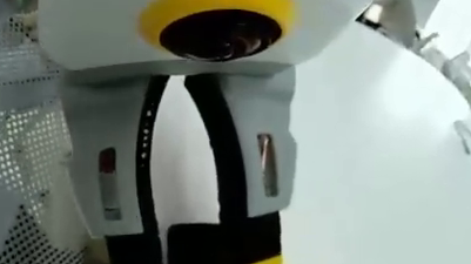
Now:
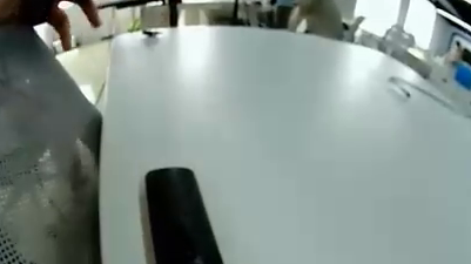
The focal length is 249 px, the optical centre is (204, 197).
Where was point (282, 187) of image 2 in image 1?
[327, 260]
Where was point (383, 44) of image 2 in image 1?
[448, 66]
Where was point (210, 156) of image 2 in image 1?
hidden
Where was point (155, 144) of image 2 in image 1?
[204, 162]
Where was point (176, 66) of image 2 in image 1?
hidden
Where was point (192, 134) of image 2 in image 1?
hidden
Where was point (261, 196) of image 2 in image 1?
out of view
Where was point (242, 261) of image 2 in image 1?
out of view
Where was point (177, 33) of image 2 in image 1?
out of view
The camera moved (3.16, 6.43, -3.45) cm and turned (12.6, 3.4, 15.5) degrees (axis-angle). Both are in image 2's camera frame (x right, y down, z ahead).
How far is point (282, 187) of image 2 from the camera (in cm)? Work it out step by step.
Same point in image 1: (327, 260)
Lens distortion: too large to triangulate
Estimated depth: about 18.9 cm
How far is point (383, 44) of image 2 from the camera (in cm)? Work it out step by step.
Same point in image 1: (448, 66)
Lens distortion: too large to triangulate
Estimated depth: about 167.3 cm
